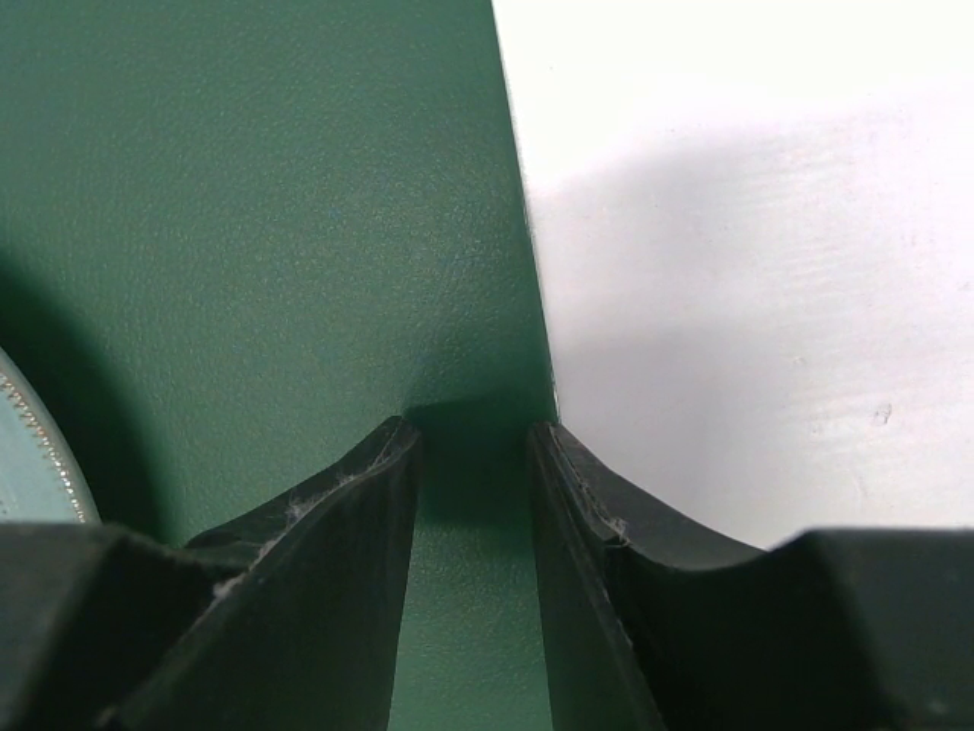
**Question:** Is the dark green placemat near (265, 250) leftwards compared to the claw?
**Answer:** Yes.

**Question:** how far forward along the gripper's axis is the dark green placemat relative to the finger tips
I need it in mm.
**Answer:** 35 millimeters.

**Question:** State the lateral offset of the pale blue plate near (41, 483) with respect to the gripper tips. I need it in mm.
**Answer:** Left 114 millimeters.

